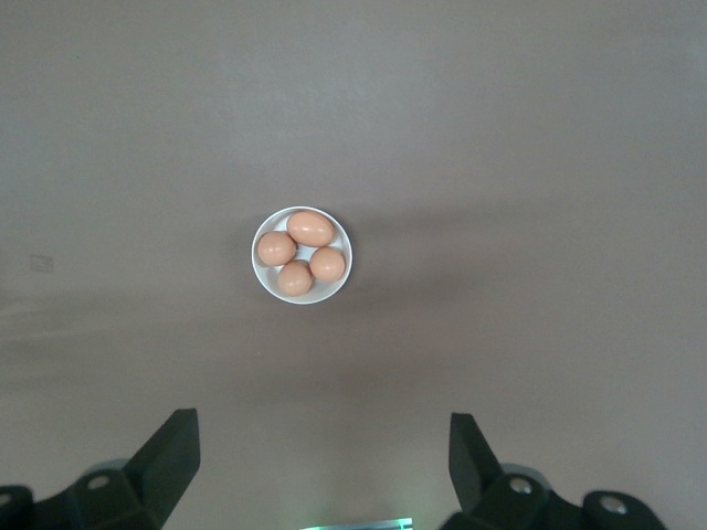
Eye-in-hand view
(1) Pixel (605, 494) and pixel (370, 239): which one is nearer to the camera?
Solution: pixel (605, 494)
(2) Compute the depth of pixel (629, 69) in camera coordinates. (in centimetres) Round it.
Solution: 50
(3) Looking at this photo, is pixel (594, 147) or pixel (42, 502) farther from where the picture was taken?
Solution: pixel (594, 147)
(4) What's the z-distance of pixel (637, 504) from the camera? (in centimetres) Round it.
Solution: 10
